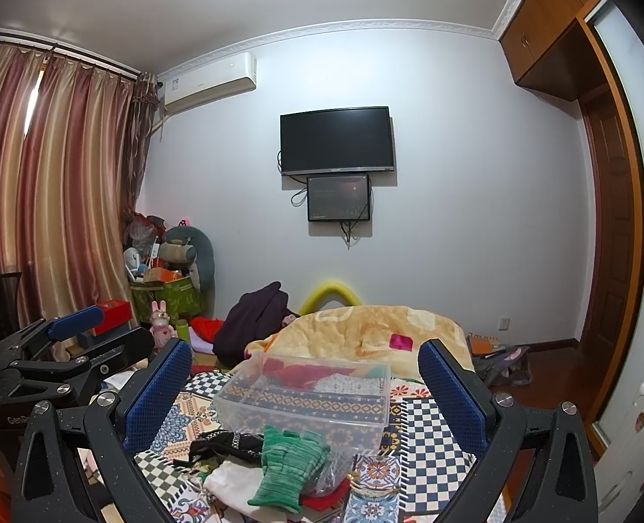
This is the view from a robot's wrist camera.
[request] Are the camera and the spot at pixel (300,245) separated by more than 430 centimeters? Answer yes or no.
[reply] no
[request] Are the camera and the spot at pixel (300,91) separated by more than 70 centimeters? Answer yes or no.
[reply] yes
[request] Are the camera and the spot at pixel (340,191) separated by more than 300 centimeters? Answer yes or no.
[reply] no
[request] Are the camera and the spot at pixel (233,116) separated by more than 70 centimeters? Answer yes or no.
[reply] yes
[request] Are the camera and the spot at pixel (250,60) separated by more than 70 centimeters? Answer yes or no.
[reply] yes
[request] Are the camera and the spot at pixel (385,408) separated by more than 80 centimeters? Answer yes or no.
[reply] no
[request] Tell me the distance from the camera to the spot at pixel (461,81).
[reply] about 143 centimeters
